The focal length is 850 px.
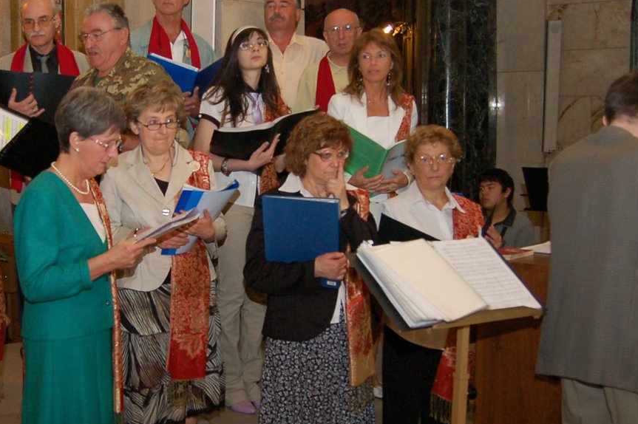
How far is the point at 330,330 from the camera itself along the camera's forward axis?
3.24 m

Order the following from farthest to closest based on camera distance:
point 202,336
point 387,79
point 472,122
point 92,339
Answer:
point 472,122, point 387,79, point 202,336, point 92,339

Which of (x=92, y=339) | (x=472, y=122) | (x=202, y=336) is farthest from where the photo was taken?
(x=472, y=122)

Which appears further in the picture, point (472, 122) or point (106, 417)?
point (472, 122)

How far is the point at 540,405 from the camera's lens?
3454 mm

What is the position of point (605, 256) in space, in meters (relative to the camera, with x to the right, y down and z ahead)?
(0.93, 0.14, 2.91)

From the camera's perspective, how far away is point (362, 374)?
10.7ft

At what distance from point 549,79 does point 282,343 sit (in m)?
7.21

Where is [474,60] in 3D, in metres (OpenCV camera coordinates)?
(1.71, -1.68, 9.59)

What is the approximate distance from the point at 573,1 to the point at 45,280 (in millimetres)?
8260

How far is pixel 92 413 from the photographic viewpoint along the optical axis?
9.19ft

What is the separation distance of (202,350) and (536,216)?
6.72 m

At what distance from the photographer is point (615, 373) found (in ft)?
9.48

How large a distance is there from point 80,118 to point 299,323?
1.11 metres

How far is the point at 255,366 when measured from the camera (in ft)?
13.8

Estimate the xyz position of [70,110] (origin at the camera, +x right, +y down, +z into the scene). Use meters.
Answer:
(-0.82, -0.34, 2.72)

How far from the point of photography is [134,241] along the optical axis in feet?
8.66

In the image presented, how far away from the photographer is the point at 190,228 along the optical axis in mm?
3014

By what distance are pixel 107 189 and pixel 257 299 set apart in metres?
1.03

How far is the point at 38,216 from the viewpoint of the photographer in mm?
2641

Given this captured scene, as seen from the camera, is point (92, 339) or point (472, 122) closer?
point (92, 339)

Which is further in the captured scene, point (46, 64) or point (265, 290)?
point (46, 64)

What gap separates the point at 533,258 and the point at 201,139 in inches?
59.5
